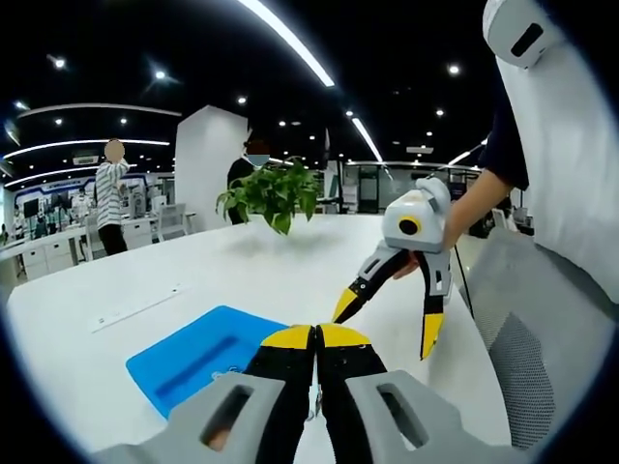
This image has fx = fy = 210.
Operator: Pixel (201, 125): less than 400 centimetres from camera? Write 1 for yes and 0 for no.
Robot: 1
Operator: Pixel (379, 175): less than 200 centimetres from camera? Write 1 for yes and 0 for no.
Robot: 0
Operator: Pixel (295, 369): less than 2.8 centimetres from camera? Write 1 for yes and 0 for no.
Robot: 0
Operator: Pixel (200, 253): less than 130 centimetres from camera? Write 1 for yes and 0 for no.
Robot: 1
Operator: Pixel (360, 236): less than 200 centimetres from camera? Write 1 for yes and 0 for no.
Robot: 1
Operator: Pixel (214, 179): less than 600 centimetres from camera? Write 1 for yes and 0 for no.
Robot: 1
